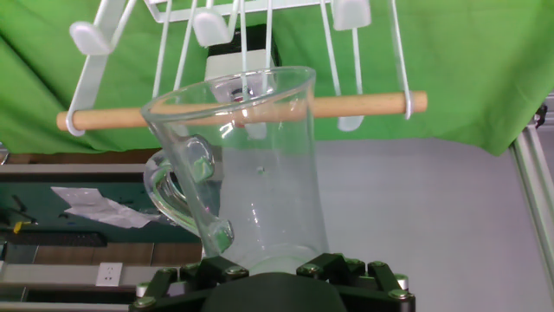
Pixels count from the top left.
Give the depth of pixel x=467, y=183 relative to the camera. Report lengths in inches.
approximately 27.5 inches

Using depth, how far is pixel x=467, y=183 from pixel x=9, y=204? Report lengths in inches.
approximately 44.8 inches

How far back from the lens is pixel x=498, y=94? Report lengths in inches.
approximately 19.3 inches

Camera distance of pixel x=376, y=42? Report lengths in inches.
approximately 17.4 inches

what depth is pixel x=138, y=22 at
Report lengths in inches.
approximately 16.7 inches

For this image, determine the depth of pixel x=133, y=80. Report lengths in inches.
approximately 19.9 inches

